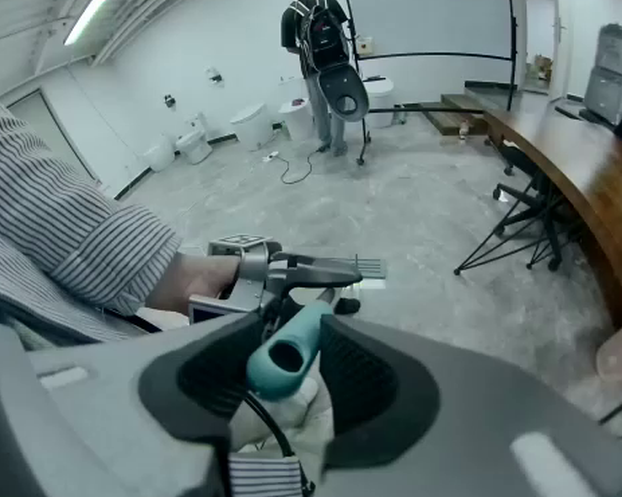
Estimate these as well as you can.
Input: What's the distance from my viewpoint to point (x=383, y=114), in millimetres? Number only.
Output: 2041
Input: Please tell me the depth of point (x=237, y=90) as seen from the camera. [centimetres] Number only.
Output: 239.8
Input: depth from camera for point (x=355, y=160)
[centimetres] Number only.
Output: 177.9
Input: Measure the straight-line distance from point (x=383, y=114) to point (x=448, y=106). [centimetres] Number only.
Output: 100.7
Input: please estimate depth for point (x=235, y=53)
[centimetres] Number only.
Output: 196.3
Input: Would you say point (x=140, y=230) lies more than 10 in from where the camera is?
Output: No
